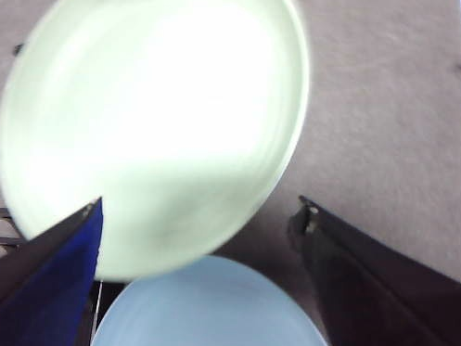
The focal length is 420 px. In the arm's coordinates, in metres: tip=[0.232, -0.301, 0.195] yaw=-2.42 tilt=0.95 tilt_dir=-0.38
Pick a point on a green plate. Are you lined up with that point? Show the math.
Green plate: pixel (157, 102)
Where the gripper would land if lowered vertically: (356, 272)
Gap right in the image ≈ -0.082 m
Gap up in the image ≈ 0.101 m
Image right, in the arm's axes = (cos(yaw), sin(yaw)) = (cos(-2.42), sin(-2.42)) = (-0.751, -0.661)
Image up, in the arm's axes = (-sin(yaw), cos(yaw)) = (0.661, -0.751)
Move = gap right · image right + gap up · image up = -0.082 · (-0.751, -0.661) + 0.101 · (0.661, -0.751) = (0.128, -0.022) m
New position = tip + move = (0.232, -0.301) + (0.128, -0.022) = (0.360, -0.323) m
Length of the move = √(0.128² + (-0.022)²) = 0.130 m
Lined up (within 0.02 m)? 0.130 ≥ 0.02, so no
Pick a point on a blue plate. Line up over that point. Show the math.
Blue plate: pixel (207, 307)
Where the gripper would land if lowered vertically: (356, 272)
Gap right in the image ≈ -0.109 m
Gap up in the image ≈ -0.017 m
Image right, in the arm's axes = (cos(yaw), sin(yaw)) = (cos(-2.42), sin(-2.42)) = (-0.751, -0.661)
Image up, in the arm's axes = (-sin(yaw), cos(yaw)) = (0.661, -0.751)
Move = gap right · image right + gap up · image up = -0.109 · (-0.751, -0.661) + (-0.017) · (0.661, -0.751) = (0.071, 0.085) m
New position = tip + move = (0.232, -0.301) + (0.071, 0.085) = (0.303, -0.216) m
Length of the move = √(0.071² + 0.085²) = 0.111 m
Lined up to begin with (within 0.02 m)? 0.111 ≥ 0.02, so no
